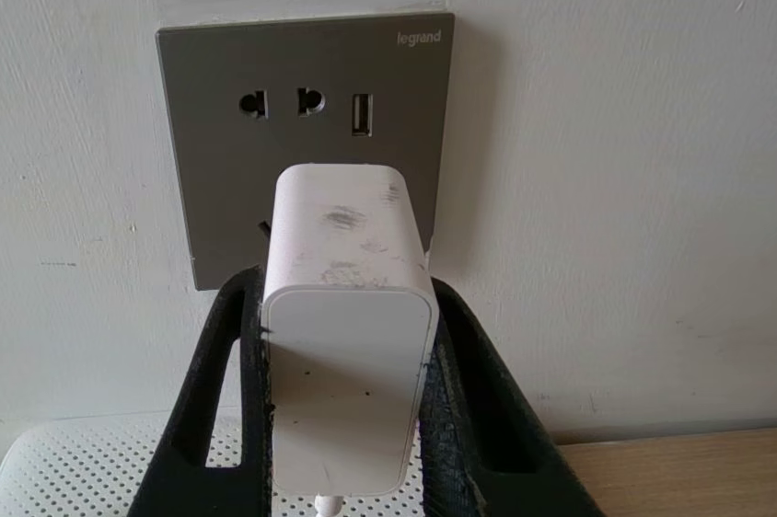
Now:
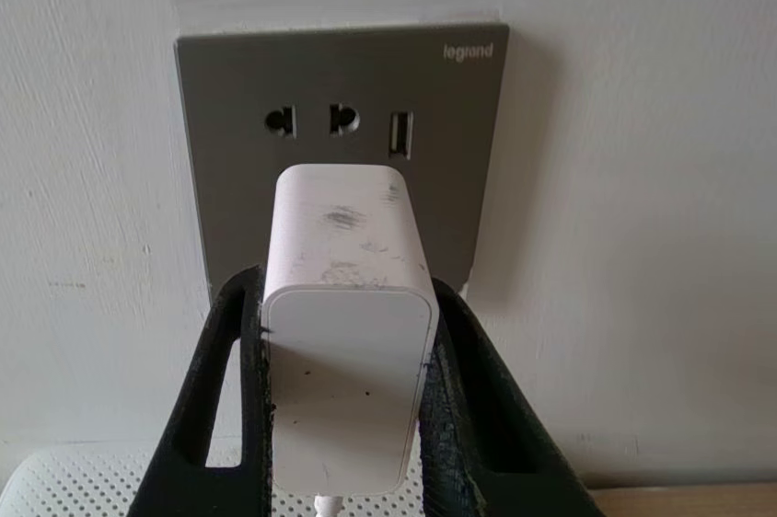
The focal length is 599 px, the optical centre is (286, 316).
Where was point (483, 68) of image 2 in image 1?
[433, 53]
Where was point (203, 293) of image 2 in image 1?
[187, 267]
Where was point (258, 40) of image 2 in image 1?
[232, 31]
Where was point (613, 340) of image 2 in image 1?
[563, 302]
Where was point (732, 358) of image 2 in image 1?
[670, 315]
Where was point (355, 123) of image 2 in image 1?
[321, 105]
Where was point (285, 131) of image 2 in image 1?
[258, 113]
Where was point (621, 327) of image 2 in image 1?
[570, 289]
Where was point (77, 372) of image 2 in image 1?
[69, 348]
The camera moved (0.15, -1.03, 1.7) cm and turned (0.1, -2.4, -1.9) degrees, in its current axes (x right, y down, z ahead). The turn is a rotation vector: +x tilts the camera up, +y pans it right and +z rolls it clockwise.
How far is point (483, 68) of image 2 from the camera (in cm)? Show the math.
Same point in image 1: (433, 53)
Lens distortion: small
Corrected for the turn = (433, 53) rotated by (-0.1, 2.4, 1.9) degrees = (469, 57)
Disparity in x = 469 - 483 = -14 px
Pixels from centre = 469 - 286 = 183 px
Depth = (focal length × move right - pixels from centre × move ahead) / disparity = (599 × 0.15 - 183 × 1.7) / (-14) = (89.85 - 311.1) / (-14) = -221.25 / (-14) = 15.8 cm
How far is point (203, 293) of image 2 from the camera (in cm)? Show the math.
Same point in image 1: (187, 267)
Lens distortion: small
Corrected for the turn = (187, 267) rotated by (-0.1, 2.4, 1.9) degrees = (214, 266)
Disparity in y = 266 - 293 = -27 px
Pixels from centre = 266 - 316 = -50 px
Depth = (focal length × move down - pixels from centre × move ahead) / disparity = (599 × (-1.03) - (-50) × 1.7) / (-27) = (-616.97 - (-85)) / (-27) = -531.97 / (-27) = 19.7 cm
